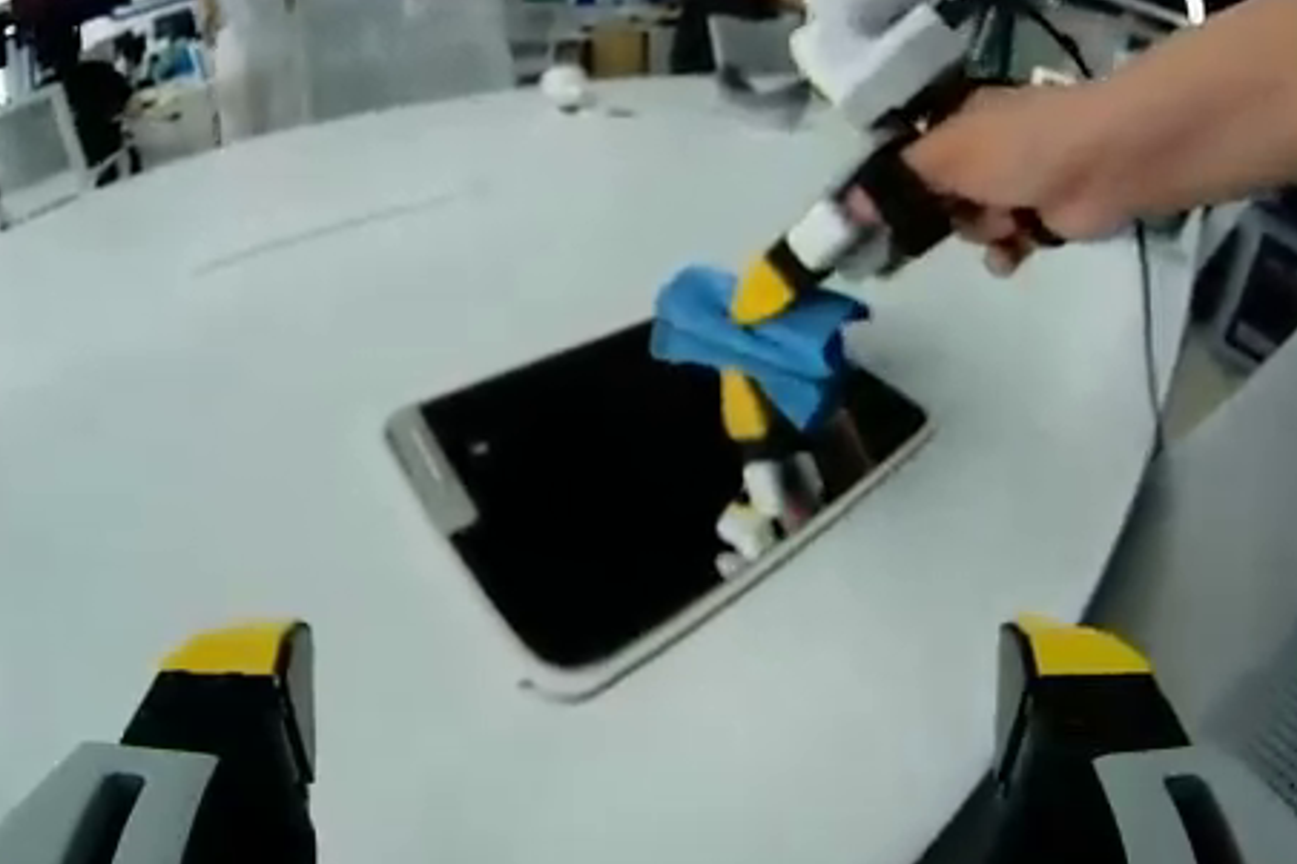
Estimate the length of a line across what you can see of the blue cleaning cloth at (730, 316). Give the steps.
Real size ≈ 10.8 cm
Opposite edges: (667, 285), (842, 372)
Apparent size = √((842 − 667)² + (372 − 285)²) = 195 px
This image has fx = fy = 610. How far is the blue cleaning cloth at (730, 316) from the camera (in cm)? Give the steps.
Distance from the camera = focal length × real size / apparent size = 610 × 10.8 / 195 = 33.8 cm
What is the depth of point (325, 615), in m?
0.19
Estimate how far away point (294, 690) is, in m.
0.08
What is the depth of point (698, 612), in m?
0.20
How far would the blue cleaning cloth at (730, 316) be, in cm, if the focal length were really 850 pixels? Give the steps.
Distance from the camera = focal length × real size / apparent size = 850 × 10.8 / 195 = 47.1 cm
